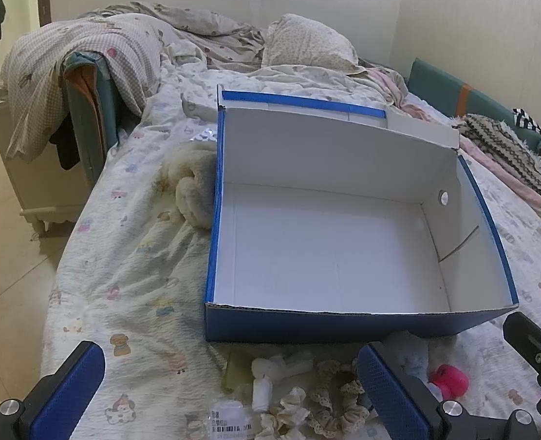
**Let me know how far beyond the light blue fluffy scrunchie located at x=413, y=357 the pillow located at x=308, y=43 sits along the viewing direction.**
893 mm

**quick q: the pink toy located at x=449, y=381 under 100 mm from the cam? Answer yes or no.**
no

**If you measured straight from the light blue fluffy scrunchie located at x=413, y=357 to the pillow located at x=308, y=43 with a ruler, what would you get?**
1266 mm

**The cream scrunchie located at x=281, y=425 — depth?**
210 mm

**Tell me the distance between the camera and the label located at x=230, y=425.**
202 mm

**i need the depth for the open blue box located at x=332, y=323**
227 mm

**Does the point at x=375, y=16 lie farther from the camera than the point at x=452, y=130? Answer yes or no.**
yes

